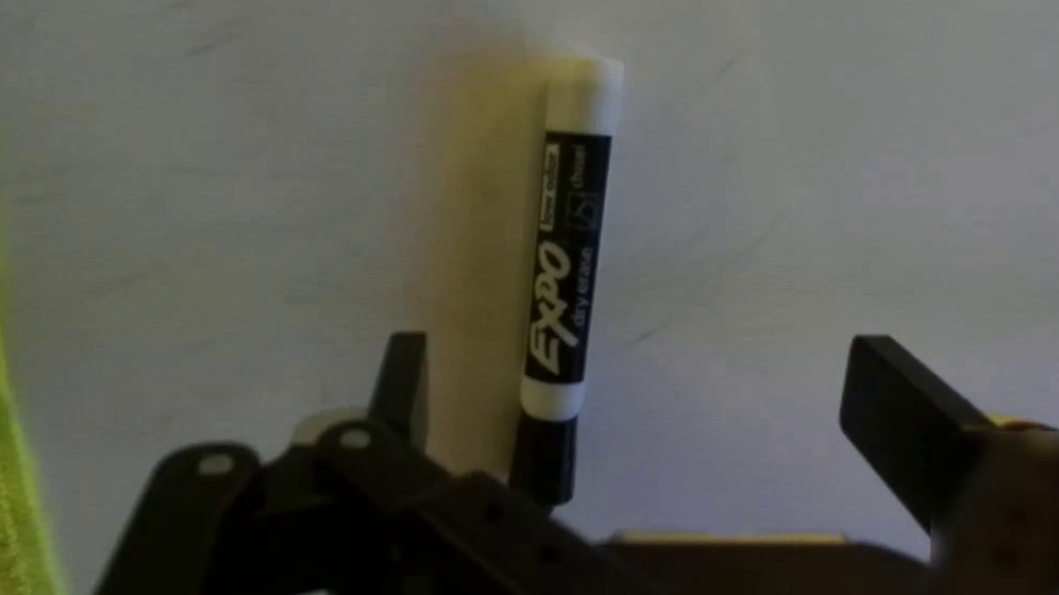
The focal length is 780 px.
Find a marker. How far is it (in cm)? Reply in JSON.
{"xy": [585, 79], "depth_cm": 19.7}
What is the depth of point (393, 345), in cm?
14.8
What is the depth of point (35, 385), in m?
0.184
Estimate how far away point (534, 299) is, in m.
0.206
